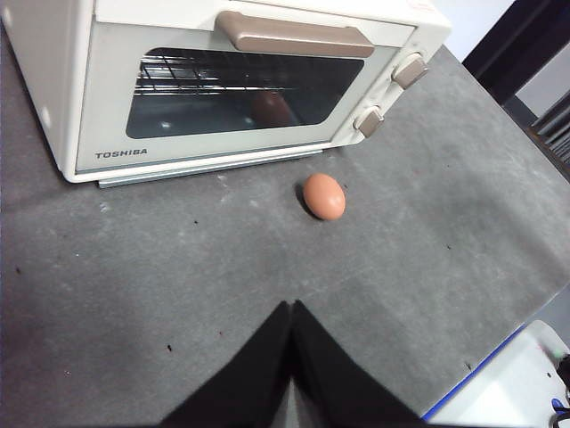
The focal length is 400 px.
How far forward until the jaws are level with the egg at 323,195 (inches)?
12.8 inches
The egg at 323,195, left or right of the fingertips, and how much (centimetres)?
right 3.5 centimetres
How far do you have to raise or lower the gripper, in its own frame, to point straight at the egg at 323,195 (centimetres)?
down 6.7 centimetres
